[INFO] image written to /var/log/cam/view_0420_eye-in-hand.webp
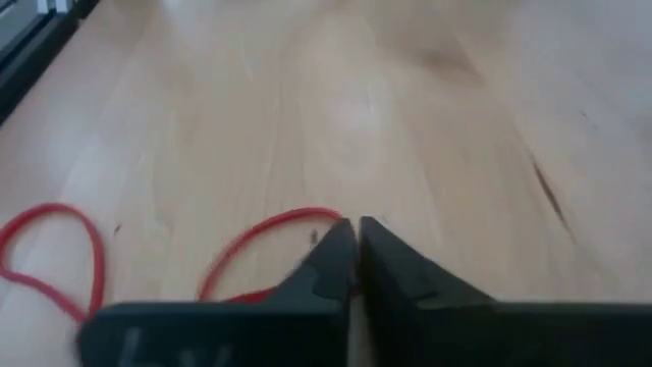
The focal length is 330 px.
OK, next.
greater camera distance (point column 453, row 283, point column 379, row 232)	Point column 379, row 232
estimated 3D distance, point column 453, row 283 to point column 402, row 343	1.6 cm
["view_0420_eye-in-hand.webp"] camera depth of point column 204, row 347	3.5 cm
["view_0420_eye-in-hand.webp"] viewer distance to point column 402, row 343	6.6 cm
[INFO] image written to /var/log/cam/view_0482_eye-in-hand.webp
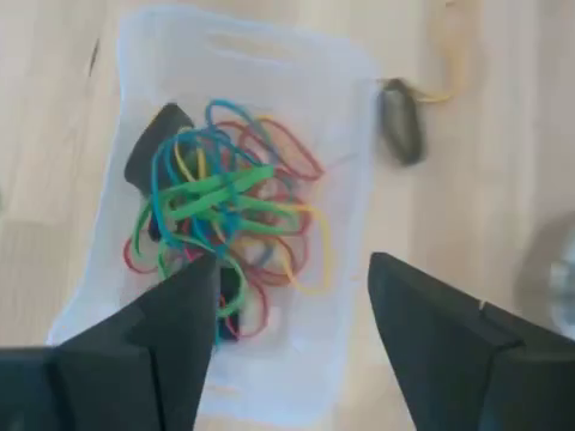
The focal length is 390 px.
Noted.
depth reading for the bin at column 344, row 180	28.5 cm
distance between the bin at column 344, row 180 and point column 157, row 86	15.0 cm
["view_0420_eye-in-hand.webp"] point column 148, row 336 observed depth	3.4 cm
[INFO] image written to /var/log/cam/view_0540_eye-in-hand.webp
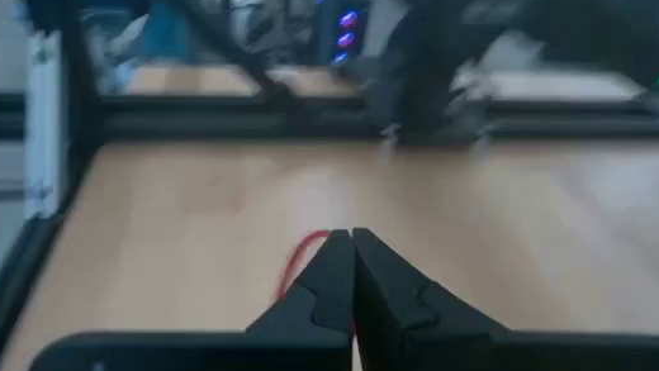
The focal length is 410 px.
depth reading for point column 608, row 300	32.0 cm
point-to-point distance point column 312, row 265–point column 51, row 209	31.6 cm
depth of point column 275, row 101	42.4 cm
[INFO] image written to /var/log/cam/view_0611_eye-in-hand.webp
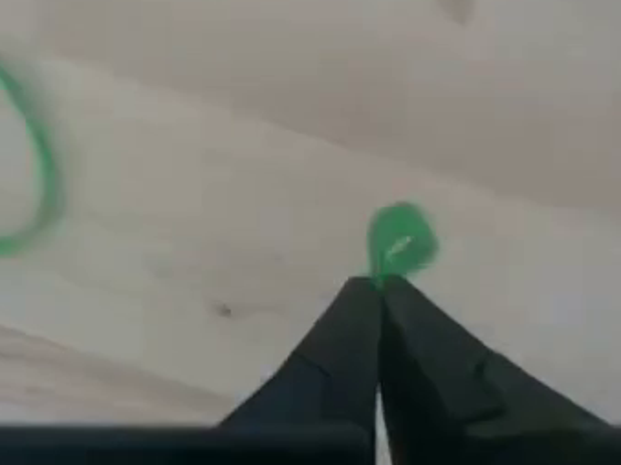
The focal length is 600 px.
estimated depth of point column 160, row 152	18.8 cm
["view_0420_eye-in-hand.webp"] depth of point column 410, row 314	6.2 cm
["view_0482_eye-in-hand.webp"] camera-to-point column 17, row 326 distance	23.5 cm
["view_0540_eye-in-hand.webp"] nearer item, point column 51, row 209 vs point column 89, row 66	Point column 51, row 209
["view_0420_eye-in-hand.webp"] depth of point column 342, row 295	6.1 cm
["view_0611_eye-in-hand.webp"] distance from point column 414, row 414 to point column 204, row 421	14.1 cm
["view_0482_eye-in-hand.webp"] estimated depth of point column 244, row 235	25.2 cm
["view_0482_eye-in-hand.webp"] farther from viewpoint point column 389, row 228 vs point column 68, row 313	Point column 389, row 228
